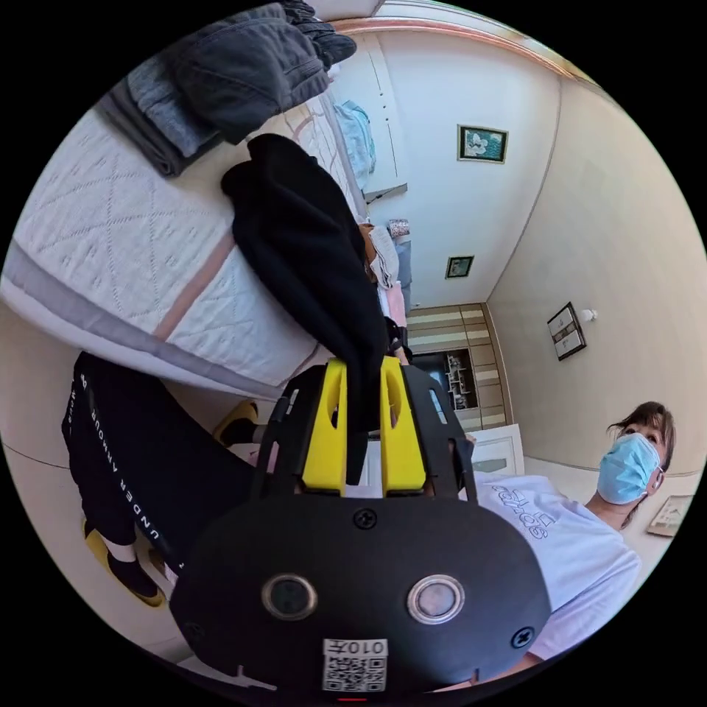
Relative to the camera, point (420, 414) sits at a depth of 8.3 centimeters.
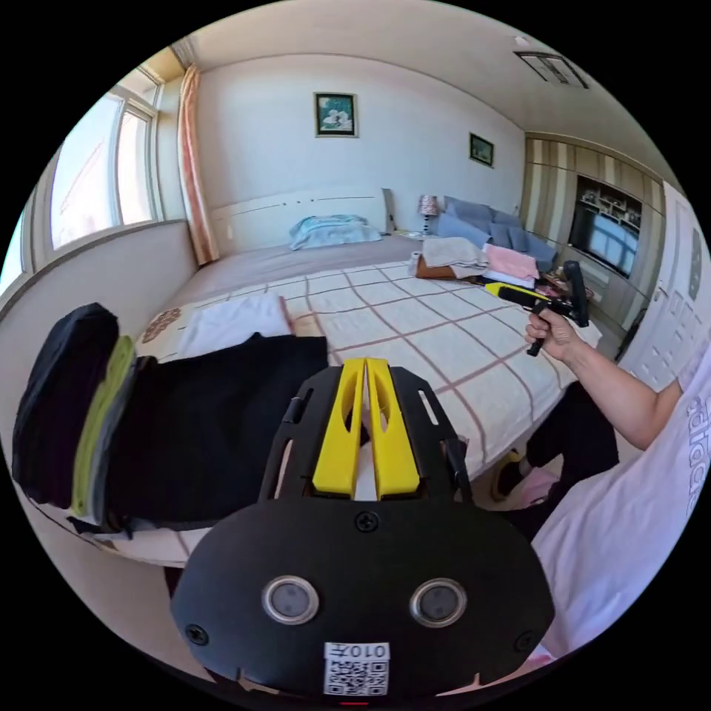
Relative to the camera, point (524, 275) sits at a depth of 66.8 centimeters.
